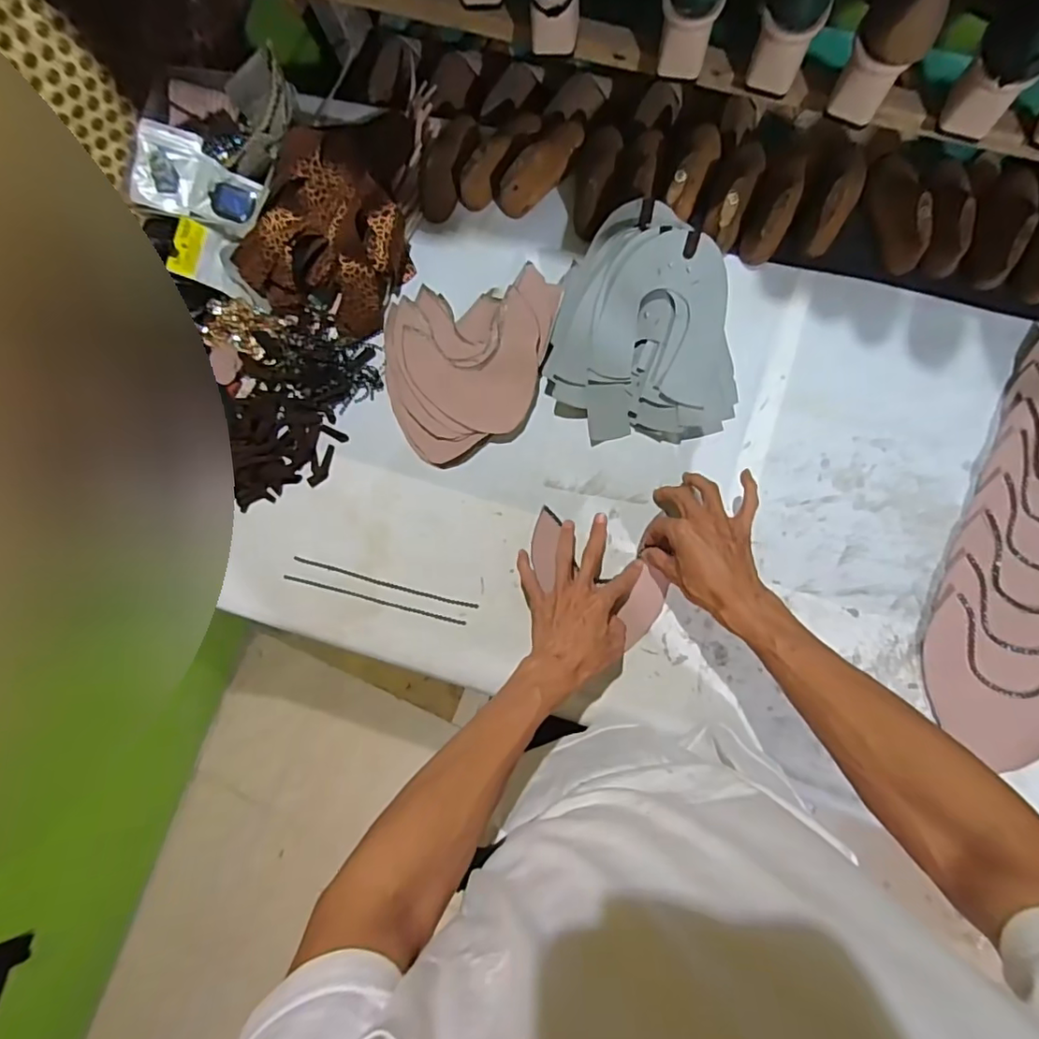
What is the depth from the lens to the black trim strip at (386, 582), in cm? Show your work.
Opposite edges: (293, 558), (478, 608)
Actual size across the view: about 23.3 cm
Size in pixels = sqrt((478 - 293)^2 + (608 - 558)^2) = 192 px
Focal length: about 550 px
Depth = focal length * actual size / size in pixels = 550 * 23.3 / 192 = 66.7 cm
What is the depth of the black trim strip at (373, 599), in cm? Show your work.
Opposite edges: (283, 576), (465, 624)
Actual size across the view: about 22.8 cm
Size in pixels = sqrt((465 - 283)^2 + (624 - 576)^2) = 188 px
Depth = focal length * actual size / size in pixels = 550 * 22.8 / 188 = 66.7 cm
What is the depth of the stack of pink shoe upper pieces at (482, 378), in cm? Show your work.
Opposite edges: (431, 289), (431, 466)
Actual size across the view: about 21.4 cm
Size in pixels = 466 - 289 = 177 px
Depth = focal length * actual size / size in pixels = 550 * 21.4 / 177 = 66.5 cm
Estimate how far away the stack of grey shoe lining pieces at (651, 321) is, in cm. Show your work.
Opposite edges: (648, 197), (649, 436)
Actual size across the view: about 26.7 cm
Size in pixels = sqrt((649 - 648)^2 + (436 - 197)^2) = 239 px
Depth = focal length * actual size / size in pixels = 550 * 26.7 / 239 = 61.4 cm
